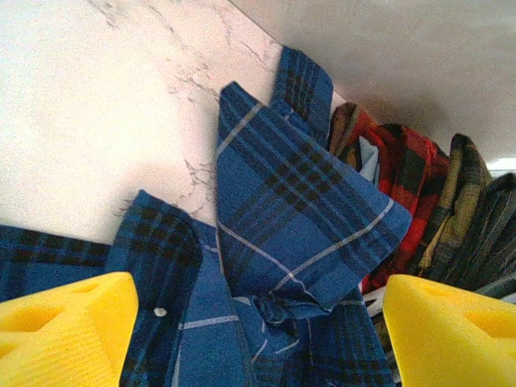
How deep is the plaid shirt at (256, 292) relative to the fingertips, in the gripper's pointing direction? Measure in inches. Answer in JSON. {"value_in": 4.1}
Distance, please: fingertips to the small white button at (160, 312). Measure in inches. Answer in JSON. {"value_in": 4.8}
